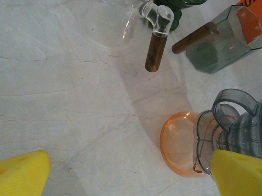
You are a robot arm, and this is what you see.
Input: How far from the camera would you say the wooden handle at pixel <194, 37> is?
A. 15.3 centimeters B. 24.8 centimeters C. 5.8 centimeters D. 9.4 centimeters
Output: B. 24.8 centimeters
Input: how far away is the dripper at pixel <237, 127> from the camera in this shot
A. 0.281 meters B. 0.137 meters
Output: B. 0.137 meters
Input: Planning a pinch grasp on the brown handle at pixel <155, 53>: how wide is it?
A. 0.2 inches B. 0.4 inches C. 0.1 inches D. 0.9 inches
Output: D. 0.9 inches
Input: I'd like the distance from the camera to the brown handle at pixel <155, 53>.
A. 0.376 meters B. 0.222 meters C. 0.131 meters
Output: B. 0.222 meters
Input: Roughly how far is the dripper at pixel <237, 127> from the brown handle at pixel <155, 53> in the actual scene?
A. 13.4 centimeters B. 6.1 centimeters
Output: A. 13.4 centimeters
